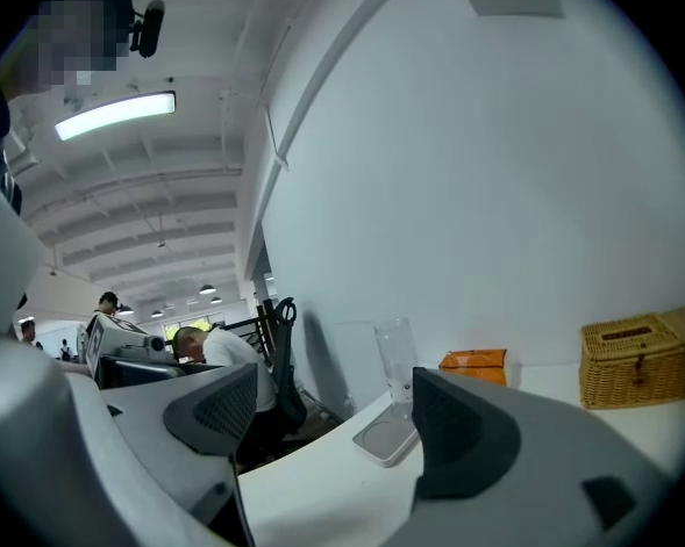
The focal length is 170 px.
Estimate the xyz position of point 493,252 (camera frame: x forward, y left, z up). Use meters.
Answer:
(0.318, -0.331, 0.046)

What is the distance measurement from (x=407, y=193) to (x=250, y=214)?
2.35 metres

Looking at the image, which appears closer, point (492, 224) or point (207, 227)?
point (492, 224)

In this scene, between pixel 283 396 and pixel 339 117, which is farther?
pixel 283 396

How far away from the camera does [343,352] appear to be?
953 mm

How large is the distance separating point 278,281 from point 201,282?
419.7cm

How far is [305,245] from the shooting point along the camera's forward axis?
1105 millimetres

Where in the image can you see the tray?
(384,437)

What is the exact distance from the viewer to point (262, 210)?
1782mm

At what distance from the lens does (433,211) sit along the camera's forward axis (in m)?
0.42

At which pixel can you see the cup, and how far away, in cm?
(397, 355), 28.3 cm

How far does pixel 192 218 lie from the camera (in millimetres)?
3163

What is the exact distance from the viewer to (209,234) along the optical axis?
368.2 cm

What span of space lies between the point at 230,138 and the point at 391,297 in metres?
2.90

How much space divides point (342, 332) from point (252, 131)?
239.3 centimetres

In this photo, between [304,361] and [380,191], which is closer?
[380,191]

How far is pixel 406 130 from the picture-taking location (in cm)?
41.7

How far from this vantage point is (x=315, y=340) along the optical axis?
1275 millimetres

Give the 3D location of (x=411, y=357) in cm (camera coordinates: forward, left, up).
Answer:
(28.3, -12.2, -14.8)
